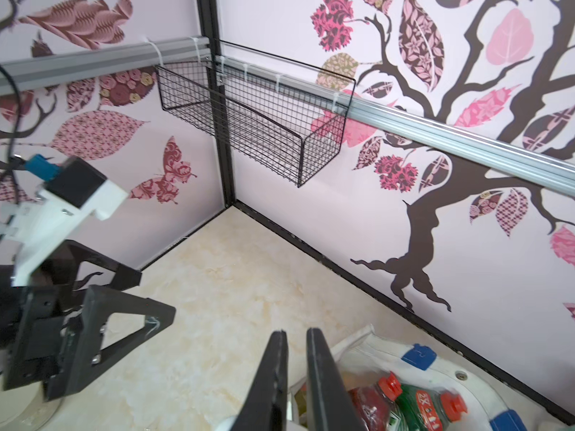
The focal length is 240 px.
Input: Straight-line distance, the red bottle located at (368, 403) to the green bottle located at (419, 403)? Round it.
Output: Roughly 7 cm in a straight line.
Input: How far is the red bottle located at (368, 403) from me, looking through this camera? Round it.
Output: Close to 37 cm.
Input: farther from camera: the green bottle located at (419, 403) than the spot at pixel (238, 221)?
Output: no
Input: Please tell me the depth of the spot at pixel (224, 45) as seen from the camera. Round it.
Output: Looks like 56 cm.
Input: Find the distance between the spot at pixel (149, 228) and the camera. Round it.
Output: 67 cm from the camera.
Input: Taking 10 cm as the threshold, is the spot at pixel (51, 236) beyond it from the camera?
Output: yes
